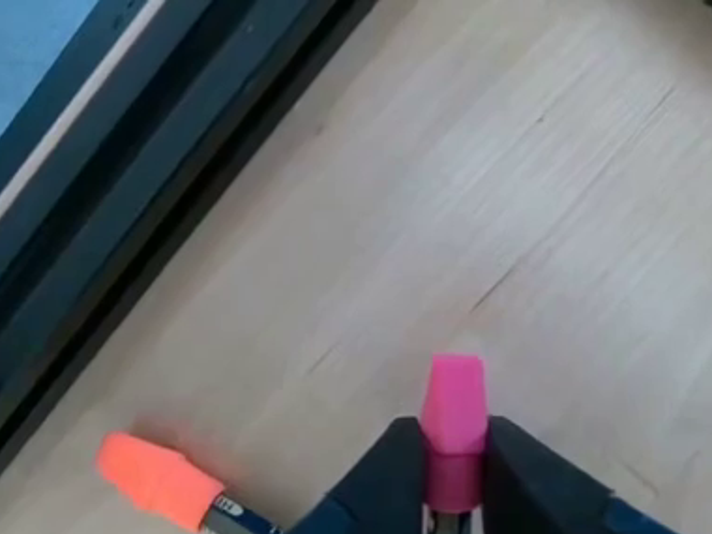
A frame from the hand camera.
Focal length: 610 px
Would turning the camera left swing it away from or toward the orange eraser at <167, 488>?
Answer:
toward
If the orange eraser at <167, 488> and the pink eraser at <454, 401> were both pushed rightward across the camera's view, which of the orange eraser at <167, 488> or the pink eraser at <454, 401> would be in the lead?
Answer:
the pink eraser
